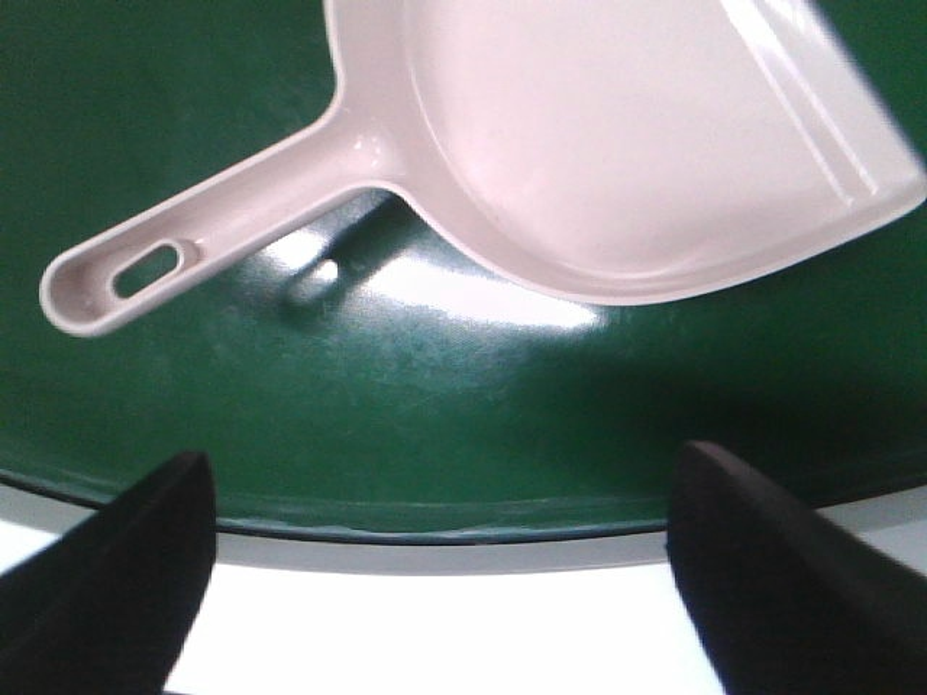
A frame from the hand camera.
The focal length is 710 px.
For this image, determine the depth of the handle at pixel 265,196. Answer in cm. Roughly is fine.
It's 26 centimeters away.
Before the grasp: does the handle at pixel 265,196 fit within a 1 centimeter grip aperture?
Nope
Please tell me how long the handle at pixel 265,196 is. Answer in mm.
124 millimeters end to end.
